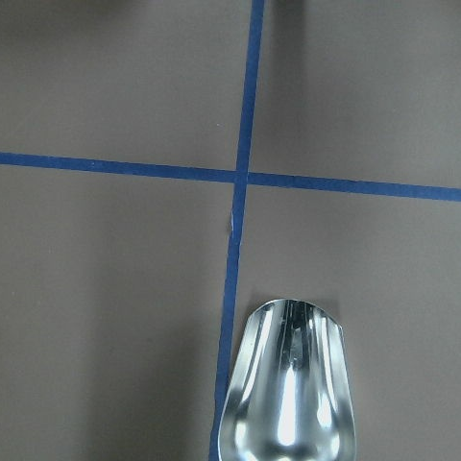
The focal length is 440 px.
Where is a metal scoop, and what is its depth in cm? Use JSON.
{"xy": [287, 385], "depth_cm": 33.3}
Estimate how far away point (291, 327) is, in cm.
34.2
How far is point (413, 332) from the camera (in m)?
0.35
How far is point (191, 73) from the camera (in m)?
0.36
